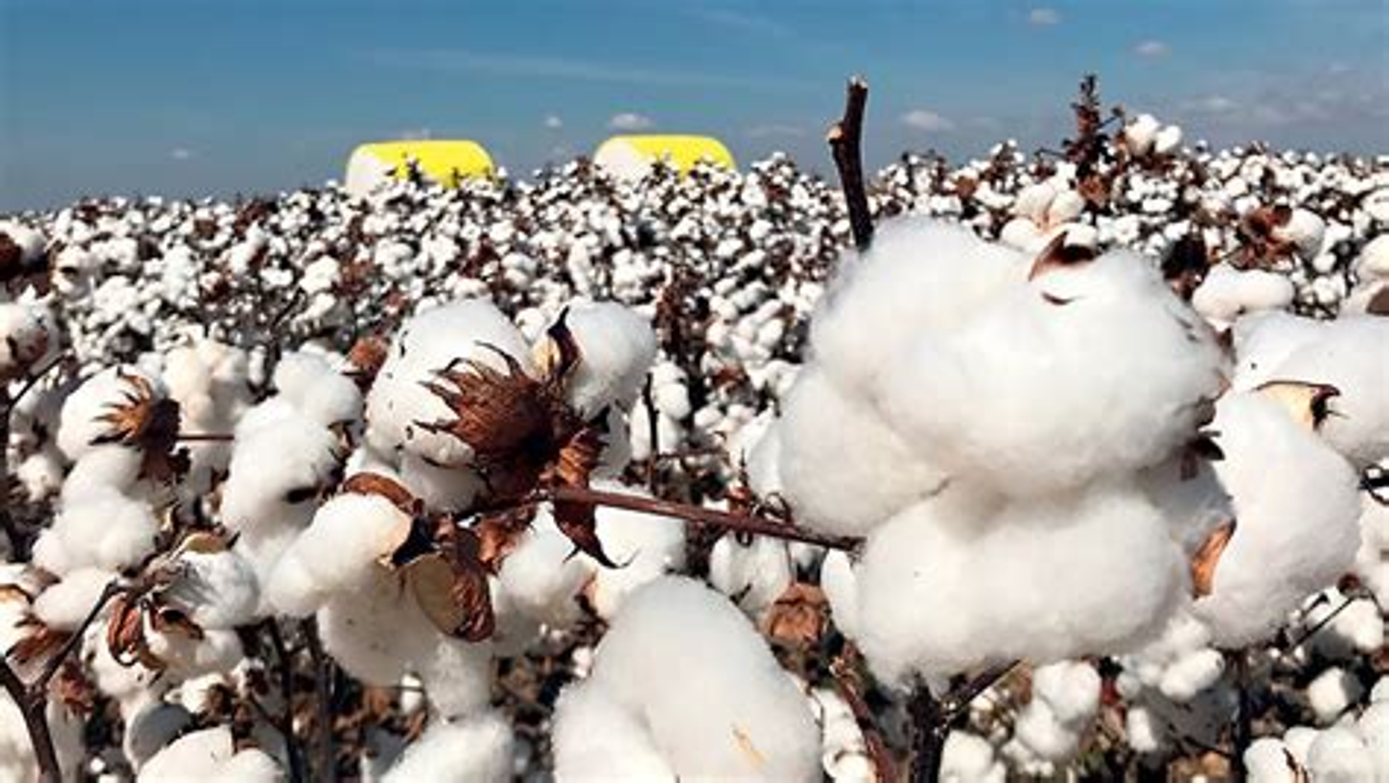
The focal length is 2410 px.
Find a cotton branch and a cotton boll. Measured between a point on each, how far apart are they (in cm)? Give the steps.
Cotton branch: at (698, 514), depth: about 58.3 cm
Cotton boll: at (1059, 382), depth: about 54.1 cm
Gap in the image plane: about 8.7 cm
Depth gap = 58.3 - 54.1 = 4.2 cm
Straight-line distance = sqrt(gap in the image plane^2 + depth gap^2) = sqrt(8.7^2 + 4.2^2) = 9.7 cm
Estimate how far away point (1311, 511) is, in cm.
59.8
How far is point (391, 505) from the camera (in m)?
0.69
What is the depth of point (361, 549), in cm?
69.6
